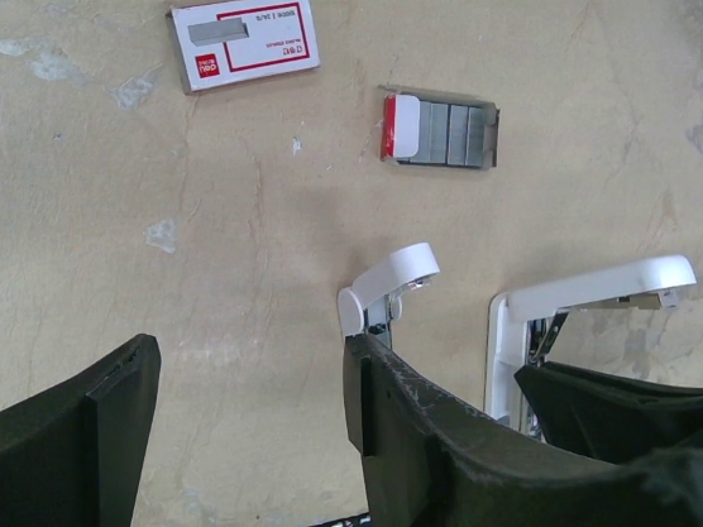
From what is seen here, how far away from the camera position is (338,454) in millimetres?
331

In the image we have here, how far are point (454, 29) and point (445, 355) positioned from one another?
200 mm

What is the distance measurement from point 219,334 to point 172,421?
0.170ft

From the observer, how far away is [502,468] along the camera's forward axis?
65 mm

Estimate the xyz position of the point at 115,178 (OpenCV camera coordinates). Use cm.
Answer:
(-11.2, -4.0, 24.6)

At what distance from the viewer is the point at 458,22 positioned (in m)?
0.328

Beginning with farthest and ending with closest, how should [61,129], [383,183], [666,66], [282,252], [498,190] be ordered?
1. [666,66]
2. [498,190]
3. [383,183]
4. [282,252]
5. [61,129]

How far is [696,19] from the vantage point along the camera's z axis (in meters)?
0.430

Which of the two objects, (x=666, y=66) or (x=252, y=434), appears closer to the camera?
(x=252, y=434)

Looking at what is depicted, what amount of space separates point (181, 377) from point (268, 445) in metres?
0.068

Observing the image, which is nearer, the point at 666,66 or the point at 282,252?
the point at 282,252

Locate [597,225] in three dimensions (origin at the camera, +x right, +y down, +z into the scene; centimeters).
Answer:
(17.4, -2.7, 41.0)

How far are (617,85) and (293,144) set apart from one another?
251 millimetres

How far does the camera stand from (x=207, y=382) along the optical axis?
0.932 feet

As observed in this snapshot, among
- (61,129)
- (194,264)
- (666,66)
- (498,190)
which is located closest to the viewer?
(61,129)

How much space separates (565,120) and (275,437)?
0.918ft

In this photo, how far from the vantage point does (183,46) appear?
0.238 meters

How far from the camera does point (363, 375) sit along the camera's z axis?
0.124 meters

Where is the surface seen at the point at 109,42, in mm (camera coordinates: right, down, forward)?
(-112, -102, 236)

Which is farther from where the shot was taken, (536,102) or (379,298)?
(536,102)

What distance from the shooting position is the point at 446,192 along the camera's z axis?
34.1cm

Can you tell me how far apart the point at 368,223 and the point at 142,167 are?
130 mm

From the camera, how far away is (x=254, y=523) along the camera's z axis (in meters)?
0.310
